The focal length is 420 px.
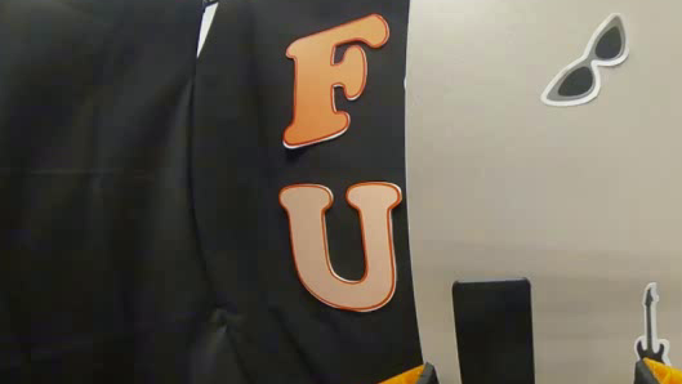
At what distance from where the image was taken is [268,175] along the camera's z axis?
0.988 m

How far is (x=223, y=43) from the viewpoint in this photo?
3.593ft

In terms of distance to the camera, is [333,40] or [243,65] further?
[243,65]

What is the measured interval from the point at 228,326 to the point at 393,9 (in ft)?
2.989

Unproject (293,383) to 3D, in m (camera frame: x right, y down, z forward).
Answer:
(-0.164, 0.513, 0.945)

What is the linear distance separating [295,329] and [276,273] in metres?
0.149

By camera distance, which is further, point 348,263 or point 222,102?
point 222,102

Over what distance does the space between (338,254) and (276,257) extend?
17.2 centimetres

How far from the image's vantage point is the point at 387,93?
0.836m

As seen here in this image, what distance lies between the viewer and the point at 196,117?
1.080 metres

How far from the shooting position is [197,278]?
100.6 cm

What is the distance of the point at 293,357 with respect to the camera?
0.960 meters

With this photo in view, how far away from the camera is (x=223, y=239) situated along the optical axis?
102.0 cm

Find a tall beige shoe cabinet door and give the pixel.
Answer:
(655, 204)

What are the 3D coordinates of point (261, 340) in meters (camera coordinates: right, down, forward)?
(-0.228, 0.395, 0.975)

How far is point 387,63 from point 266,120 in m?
0.333

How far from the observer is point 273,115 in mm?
990
